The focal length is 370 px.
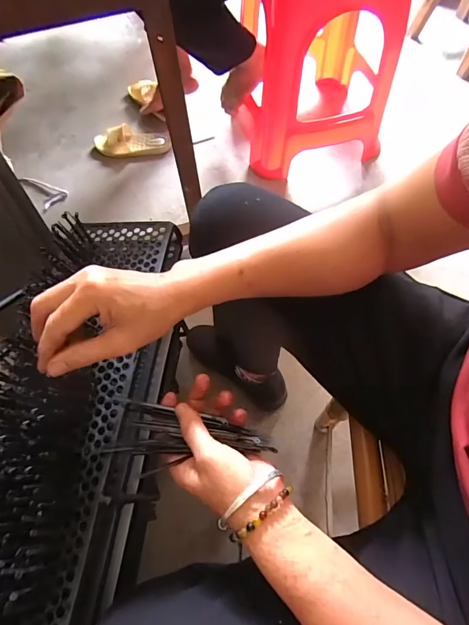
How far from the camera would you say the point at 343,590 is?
0.832ft

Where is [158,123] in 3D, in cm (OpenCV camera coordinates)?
(-28.4, -70.4, 138.5)

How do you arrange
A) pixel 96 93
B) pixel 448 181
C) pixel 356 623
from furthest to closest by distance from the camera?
1. pixel 96 93
2. pixel 448 181
3. pixel 356 623

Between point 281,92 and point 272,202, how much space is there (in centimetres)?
67.3

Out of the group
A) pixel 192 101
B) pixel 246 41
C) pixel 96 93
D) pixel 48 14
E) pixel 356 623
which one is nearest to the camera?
pixel 356 623

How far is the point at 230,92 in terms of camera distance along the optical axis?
3.448 feet

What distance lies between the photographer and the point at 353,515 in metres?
0.680

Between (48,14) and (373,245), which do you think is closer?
(373,245)

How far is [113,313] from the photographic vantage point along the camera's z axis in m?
0.286

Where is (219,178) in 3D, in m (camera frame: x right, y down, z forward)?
(-0.045, -0.406, 1.122)

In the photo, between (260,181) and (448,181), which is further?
(260,181)

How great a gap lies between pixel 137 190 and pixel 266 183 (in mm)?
382

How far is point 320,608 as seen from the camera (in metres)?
0.249

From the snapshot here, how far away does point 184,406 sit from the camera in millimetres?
330

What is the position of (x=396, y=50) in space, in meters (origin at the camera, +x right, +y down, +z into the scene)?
(0.402, -0.649, 0.920)

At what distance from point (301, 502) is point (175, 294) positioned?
22.00 inches

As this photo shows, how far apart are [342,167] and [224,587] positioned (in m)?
1.088

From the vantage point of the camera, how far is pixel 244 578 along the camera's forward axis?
30.3 cm

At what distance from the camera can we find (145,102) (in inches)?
49.70

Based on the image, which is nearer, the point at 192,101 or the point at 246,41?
the point at 246,41

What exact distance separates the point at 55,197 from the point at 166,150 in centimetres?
36.5

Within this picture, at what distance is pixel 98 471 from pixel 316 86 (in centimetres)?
139.5

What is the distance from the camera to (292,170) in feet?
3.456
